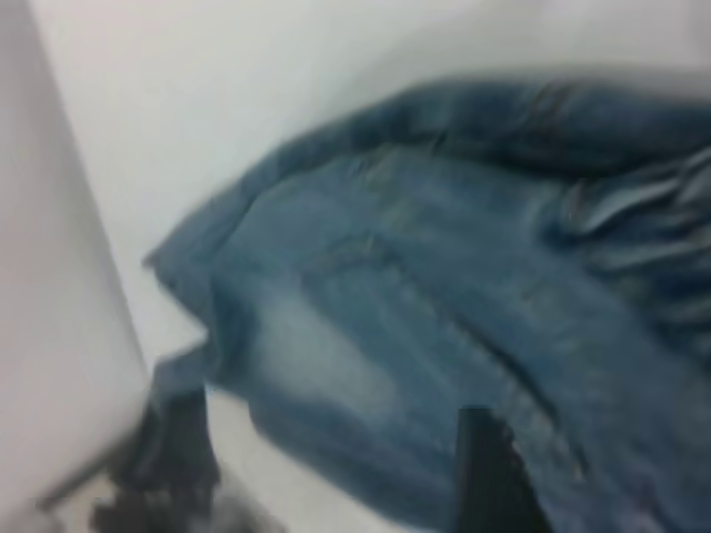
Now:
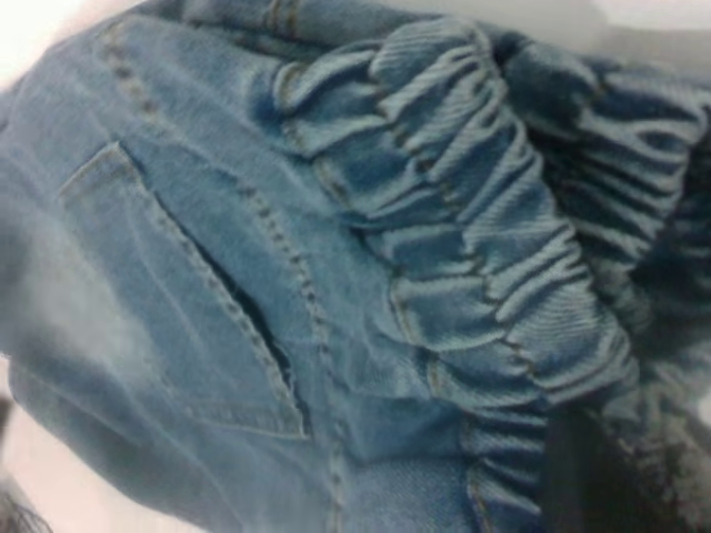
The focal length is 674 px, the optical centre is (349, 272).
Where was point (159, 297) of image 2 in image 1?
[402, 355]
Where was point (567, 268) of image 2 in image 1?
out of view
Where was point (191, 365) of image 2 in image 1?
[441, 412]
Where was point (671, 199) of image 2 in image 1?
out of view
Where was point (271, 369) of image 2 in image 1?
[533, 415]
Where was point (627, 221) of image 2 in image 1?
out of view
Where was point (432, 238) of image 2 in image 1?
out of view
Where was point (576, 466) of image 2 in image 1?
on the gripper
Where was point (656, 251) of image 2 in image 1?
out of view
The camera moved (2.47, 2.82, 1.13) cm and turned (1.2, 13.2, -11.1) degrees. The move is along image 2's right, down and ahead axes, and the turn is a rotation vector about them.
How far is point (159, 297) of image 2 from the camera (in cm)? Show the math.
Same point in image 1: (402, 355)
Lens distortion: small
Without the rotation = (402, 355) rotated by (-1.2, -13.2, 11.1) degrees = (228, 364)
Disparity in x = 228 - 159 = 69 px
Pixels from centre = 228 - 349 = -121 px
Depth = (focal length * move right - pixels from centre * move ahead) / disparity = (674 * 2.47 - (-121) * 1.13) / 69 = (1664.78 - (-136.73)) / 69 = 1801.51 / 69 = 26.1 cm
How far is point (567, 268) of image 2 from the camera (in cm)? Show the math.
Same point in image 1: out of view, so can't triangulate
Estimated depth ≈ 13.3 cm
